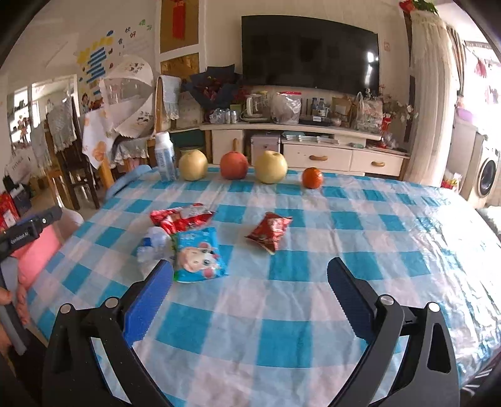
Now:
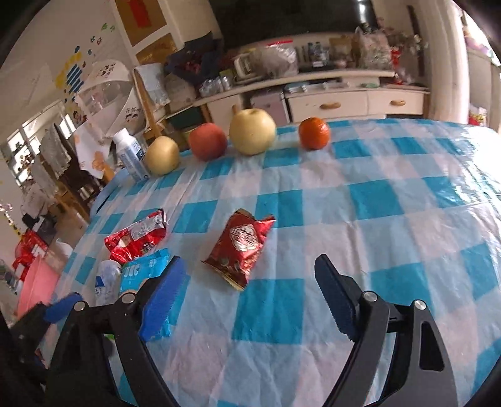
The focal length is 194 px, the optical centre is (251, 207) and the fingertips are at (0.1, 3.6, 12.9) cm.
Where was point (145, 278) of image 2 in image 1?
[201, 242]
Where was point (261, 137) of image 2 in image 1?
[278, 173]
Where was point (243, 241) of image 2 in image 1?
[275, 226]
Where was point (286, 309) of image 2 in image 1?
[299, 265]
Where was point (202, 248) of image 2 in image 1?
[241, 230]
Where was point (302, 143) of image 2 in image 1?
[303, 183]
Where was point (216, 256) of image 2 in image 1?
[257, 234]
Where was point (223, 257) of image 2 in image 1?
[262, 234]
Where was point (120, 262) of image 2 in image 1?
[167, 231]
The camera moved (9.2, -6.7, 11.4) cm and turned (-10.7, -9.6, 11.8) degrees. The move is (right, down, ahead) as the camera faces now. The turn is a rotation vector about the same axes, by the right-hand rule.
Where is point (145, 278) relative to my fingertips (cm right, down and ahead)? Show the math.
Match in image 1: (201, 242)
Lens distortion: too large to triangulate
Depth ≈ 16.8 cm
Right of the camera ≈ -10.9 cm
Down from the camera ≈ 7.3 cm
From the fingertips = (right, down, depth) − fingertips = (-10.9, 7.3, 16.8) − (0.1, 3.6, 12.9) = (-11.0, 3.7, 3.9) cm
Between the fingers? no
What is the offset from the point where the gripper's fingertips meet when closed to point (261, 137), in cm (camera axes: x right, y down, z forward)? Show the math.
Match in image 1: (278, 173)
Lens distortion: small
With the camera's turn undone = (278, 173) rotated by (10.7, 9.6, -11.8) degrees = (302, 123)
Disparity in x = 302 − 261 = 41 px
Pixels from centre = 302 − 251 = 51 px
Depth = (focal length × move right − pixels from centre × move ahead) / disparity = (194 × 9.2 − 51 × 11.4) / 41 = (1784.8 − 581.4) / 41 = 1203.4 / 41 = 29.4 cm
Right of the camera ≈ 1.6 cm
Down from the camera ≈ -11.1 cm
From the fingertips = (right, down, depth) − fingertips = (1.6, -11.1, 29.4) − (0.1, 3.6, 12.9) = (1.5, -14.7, 16.5) cm
Between the fingers? no
